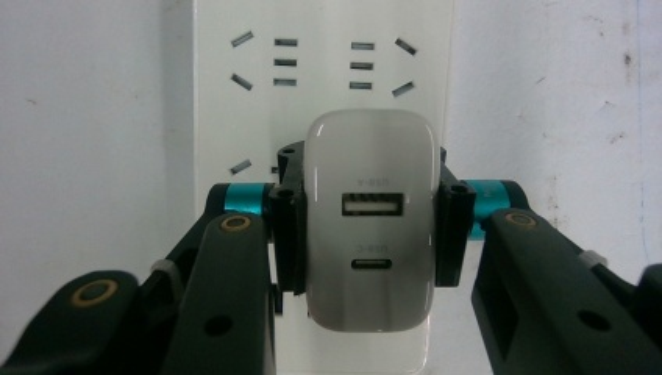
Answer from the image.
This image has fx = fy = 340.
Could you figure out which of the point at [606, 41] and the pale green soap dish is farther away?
I'd need a view that shows the pale green soap dish, and this one doesn't.
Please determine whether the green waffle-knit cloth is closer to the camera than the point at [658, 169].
This image doesn't seem to have a green waffle-knit cloth in it.
